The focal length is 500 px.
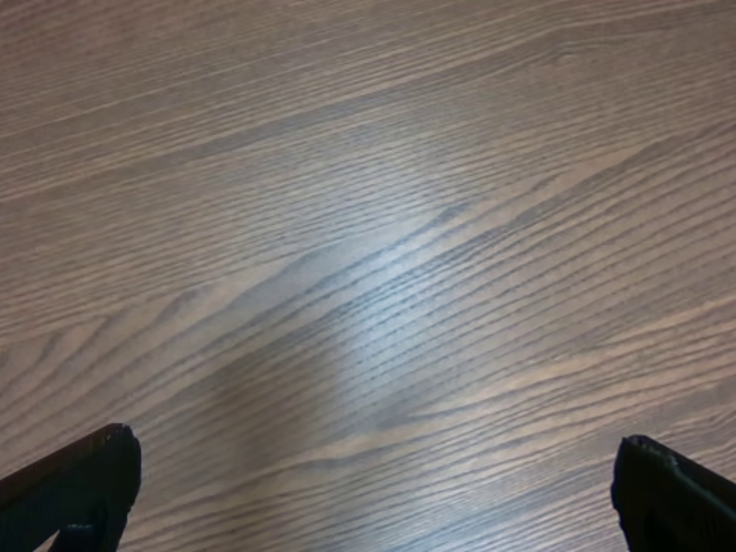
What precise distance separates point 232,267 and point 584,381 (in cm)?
24.4

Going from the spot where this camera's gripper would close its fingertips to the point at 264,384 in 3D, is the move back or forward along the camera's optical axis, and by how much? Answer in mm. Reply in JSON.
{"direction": "forward", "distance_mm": 219}

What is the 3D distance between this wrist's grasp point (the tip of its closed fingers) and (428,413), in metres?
0.233

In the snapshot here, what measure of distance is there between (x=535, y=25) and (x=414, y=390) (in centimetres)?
27.7

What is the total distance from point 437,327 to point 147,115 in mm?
237

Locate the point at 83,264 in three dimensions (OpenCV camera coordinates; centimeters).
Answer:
(-17.9, -0.7, 31.7)

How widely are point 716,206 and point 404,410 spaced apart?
0.269 metres

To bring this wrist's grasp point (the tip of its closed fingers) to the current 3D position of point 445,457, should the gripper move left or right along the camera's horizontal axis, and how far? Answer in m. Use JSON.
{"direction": "right", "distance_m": 0.048}

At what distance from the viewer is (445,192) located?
0.339 metres

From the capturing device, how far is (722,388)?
0.334 meters

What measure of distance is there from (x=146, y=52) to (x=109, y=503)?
33.2cm

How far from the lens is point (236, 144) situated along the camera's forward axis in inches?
13.15

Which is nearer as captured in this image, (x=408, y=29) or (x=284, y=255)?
(x=284, y=255)

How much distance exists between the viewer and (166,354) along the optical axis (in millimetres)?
313

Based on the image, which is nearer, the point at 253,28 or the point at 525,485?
the point at 525,485

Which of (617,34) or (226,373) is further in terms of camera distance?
(617,34)

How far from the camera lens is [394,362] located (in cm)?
32.1

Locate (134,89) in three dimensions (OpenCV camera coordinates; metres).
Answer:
(-0.156, -0.124, 0.335)

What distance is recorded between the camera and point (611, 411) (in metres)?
0.327

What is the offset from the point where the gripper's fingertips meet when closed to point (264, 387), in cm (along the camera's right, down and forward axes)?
(-6.6, 3.6, 21.9)

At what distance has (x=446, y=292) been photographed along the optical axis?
0.330m

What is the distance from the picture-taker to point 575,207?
0.344m

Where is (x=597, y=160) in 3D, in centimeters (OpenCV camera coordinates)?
(16.3, -8.2, 35.0)

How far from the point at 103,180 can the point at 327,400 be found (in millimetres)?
203

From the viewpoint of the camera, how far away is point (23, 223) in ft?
1.044
